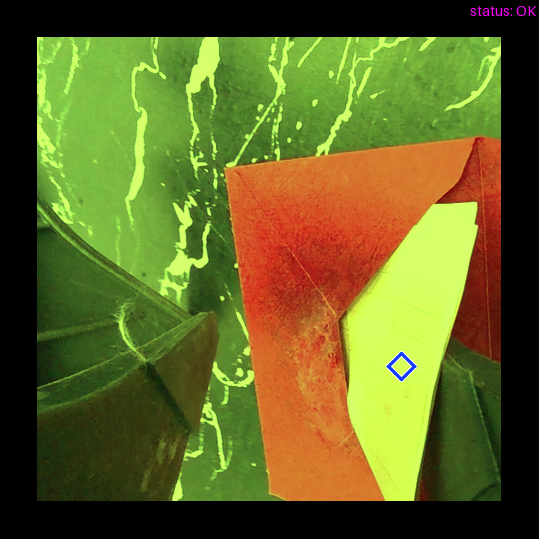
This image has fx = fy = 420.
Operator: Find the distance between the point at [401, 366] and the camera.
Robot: 125 mm
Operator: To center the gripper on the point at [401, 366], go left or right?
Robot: right
